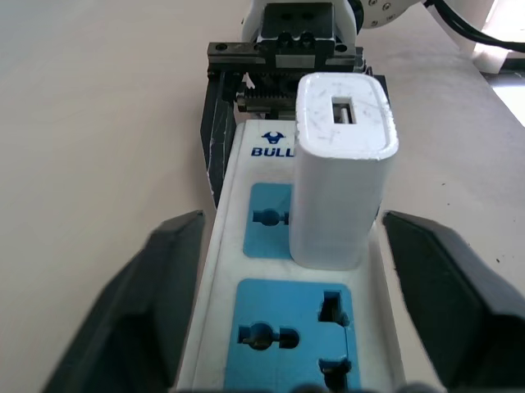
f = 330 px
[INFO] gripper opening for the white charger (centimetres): 2.1
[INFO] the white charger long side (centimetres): 5.8
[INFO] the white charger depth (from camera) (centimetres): 7.3
